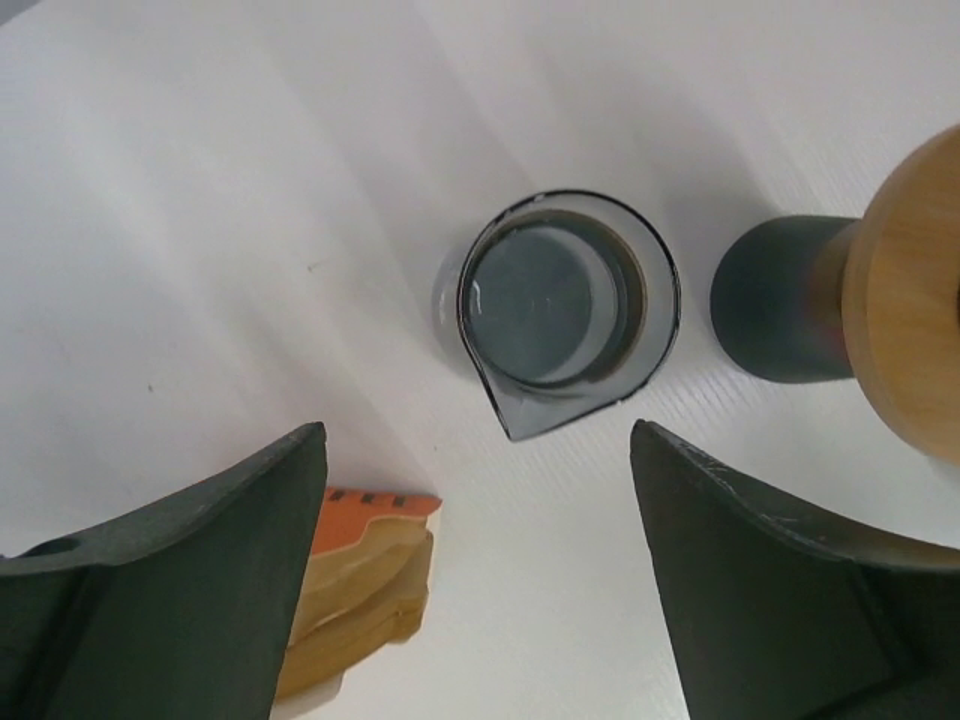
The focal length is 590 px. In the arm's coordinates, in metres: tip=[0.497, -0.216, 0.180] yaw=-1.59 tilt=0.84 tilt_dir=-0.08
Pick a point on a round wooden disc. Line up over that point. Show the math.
Round wooden disc: at (902, 276)
Spot straight below the gripper: (462, 383)
Error right in the picture ≈ 0.135 m
Error up in the picture ≈ 0.043 m
Picture right, in the arm's axes = (cos(yaw), sin(yaw)) = (cos(-1.59), sin(-1.59)) = (-0.019, -1.000)
Picture up, in the arm's axes = (-sin(yaw), cos(yaw)) = (1.000, -0.019)
Move = error right × picture right + error up × picture up = 0.135 × (-0.019, -1.000) + 0.043 × (1.000, -0.019) = (0.040, -0.136) m
Goal = tip + move = (0.497, -0.216) + (0.040, -0.136) = (0.537, -0.352) m
Length of the move = √(0.040² + (-0.136)²) = 0.142 m
Lined up to begin with (within 0.02 m)? 0.142 ≥ 0.02, so no
